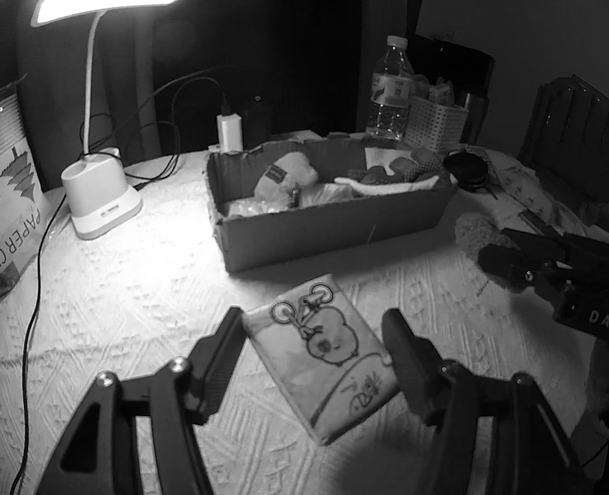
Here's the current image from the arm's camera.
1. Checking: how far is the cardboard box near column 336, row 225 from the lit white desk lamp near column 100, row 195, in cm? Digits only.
30.2
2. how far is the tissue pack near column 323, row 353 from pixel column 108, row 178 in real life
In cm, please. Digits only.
34.4
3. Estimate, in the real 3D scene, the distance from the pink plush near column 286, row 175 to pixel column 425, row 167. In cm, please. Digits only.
15.4
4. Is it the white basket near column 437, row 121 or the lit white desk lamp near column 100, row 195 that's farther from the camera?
white basket
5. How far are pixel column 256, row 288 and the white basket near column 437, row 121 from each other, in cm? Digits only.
45.7
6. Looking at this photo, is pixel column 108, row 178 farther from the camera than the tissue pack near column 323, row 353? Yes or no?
yes
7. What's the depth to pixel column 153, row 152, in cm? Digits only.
49.5
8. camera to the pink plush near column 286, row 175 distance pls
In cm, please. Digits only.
28.3
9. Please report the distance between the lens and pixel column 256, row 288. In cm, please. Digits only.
22.9
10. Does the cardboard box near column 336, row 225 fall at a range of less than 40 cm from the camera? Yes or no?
yes
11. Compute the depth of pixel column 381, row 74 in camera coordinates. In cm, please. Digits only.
34.5
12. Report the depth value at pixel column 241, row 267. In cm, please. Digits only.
23.8
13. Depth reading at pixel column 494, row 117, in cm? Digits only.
148.8
